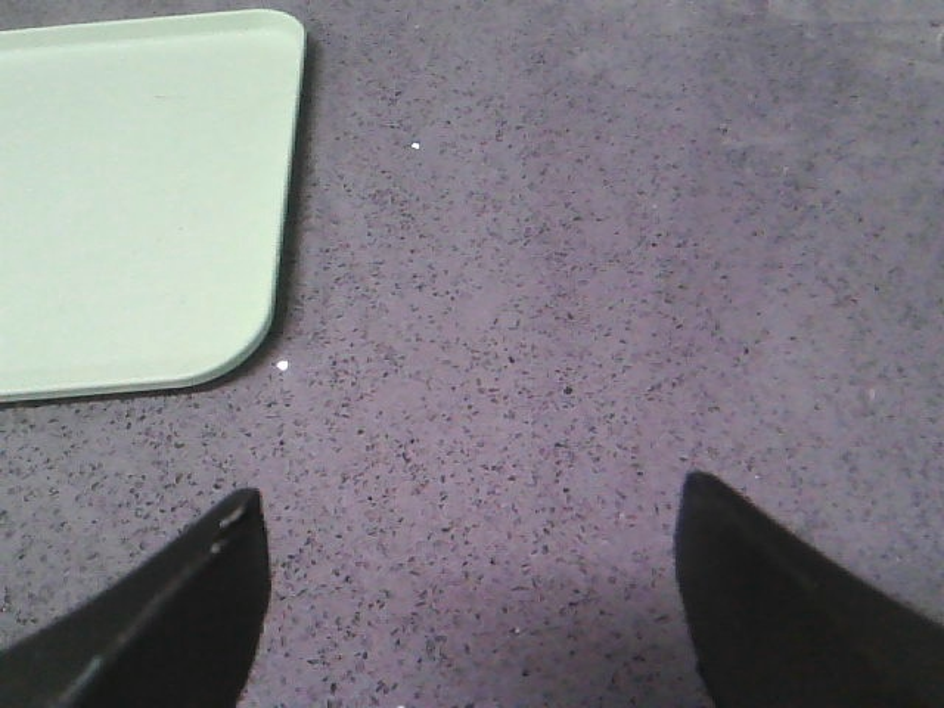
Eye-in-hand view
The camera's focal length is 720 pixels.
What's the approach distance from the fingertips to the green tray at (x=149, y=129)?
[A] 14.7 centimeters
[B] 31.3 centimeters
B
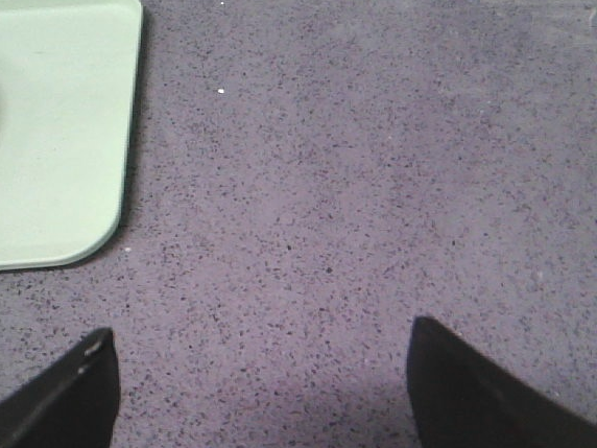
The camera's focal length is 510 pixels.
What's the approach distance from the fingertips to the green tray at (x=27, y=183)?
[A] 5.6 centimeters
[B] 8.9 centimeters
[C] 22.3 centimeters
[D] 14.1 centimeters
C
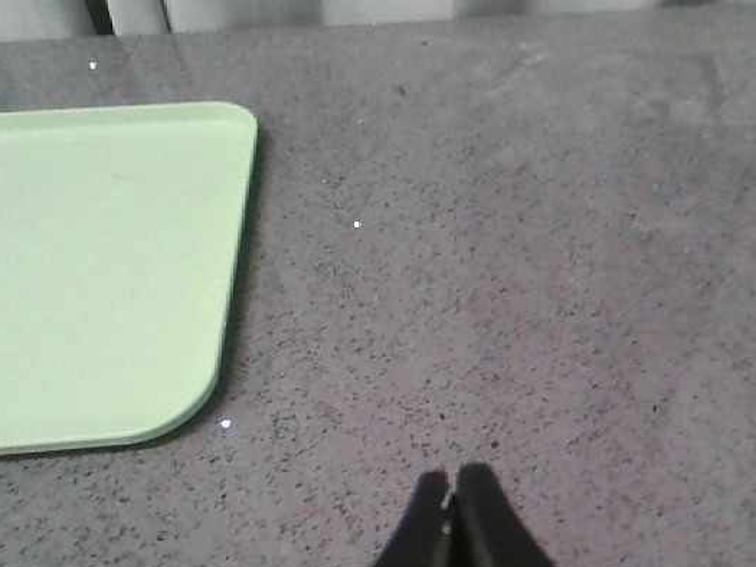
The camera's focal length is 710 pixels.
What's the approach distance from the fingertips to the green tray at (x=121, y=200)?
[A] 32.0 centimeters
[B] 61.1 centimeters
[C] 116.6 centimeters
A
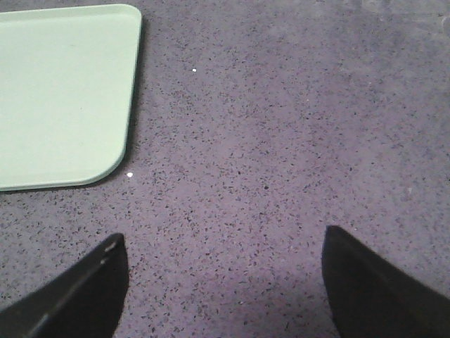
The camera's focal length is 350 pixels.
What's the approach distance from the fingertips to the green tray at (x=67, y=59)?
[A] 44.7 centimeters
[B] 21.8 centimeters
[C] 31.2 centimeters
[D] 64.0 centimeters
C
